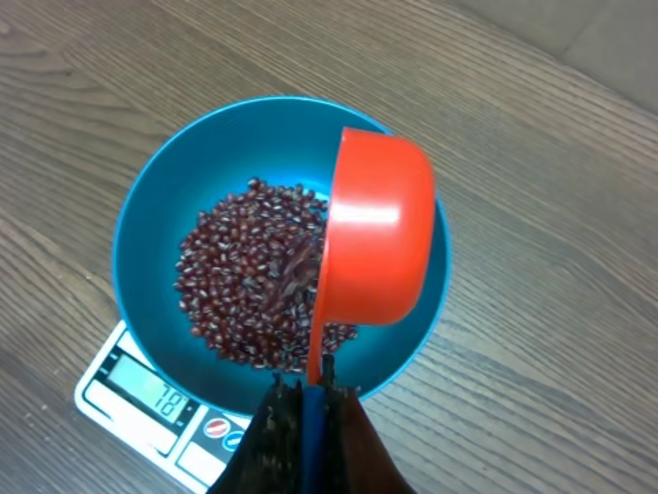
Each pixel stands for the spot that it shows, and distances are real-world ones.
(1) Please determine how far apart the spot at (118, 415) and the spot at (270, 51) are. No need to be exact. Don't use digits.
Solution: thirty centimetres
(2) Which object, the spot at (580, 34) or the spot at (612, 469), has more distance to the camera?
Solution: the spot at (580, 34)
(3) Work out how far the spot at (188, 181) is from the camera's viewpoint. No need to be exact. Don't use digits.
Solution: twenty-six centimetres
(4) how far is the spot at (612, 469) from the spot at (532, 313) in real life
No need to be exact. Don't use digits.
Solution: eleven centimetres
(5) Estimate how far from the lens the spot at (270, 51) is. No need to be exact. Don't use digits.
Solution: thirty-eight centimetres
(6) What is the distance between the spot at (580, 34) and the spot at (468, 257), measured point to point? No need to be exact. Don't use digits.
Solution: twenty-one centimetres
